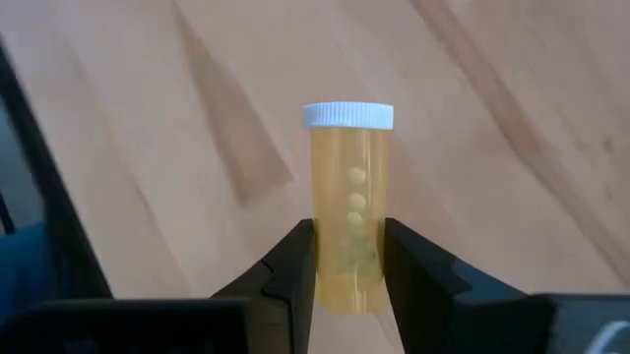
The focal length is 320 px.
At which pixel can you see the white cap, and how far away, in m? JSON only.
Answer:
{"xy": [348, 117], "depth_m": 0.088}

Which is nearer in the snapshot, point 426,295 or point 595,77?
point 426,295

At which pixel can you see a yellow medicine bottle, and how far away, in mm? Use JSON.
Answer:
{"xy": [348, 206], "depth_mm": 93}

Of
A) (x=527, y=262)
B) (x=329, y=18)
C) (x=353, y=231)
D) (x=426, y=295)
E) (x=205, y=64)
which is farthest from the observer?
(x=205, y=64)

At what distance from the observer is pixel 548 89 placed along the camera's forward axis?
116 millimetres

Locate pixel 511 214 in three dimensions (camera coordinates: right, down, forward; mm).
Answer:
(72, 14, 120)

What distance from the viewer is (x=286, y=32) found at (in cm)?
14.7

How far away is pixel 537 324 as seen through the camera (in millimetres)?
38

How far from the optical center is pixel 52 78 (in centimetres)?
19.5

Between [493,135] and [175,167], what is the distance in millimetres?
150

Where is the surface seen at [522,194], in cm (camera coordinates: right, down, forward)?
(7.5, 0.6, 11.9)

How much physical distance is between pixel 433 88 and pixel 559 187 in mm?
59

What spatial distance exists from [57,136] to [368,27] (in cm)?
19.5

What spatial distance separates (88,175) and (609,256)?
0.828 ft

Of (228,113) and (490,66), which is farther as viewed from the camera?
(228,113)

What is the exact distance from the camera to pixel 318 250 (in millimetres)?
102

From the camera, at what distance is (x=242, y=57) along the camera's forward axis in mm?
154

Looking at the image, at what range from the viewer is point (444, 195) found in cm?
12.7

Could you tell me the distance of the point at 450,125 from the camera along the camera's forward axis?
0.414ft
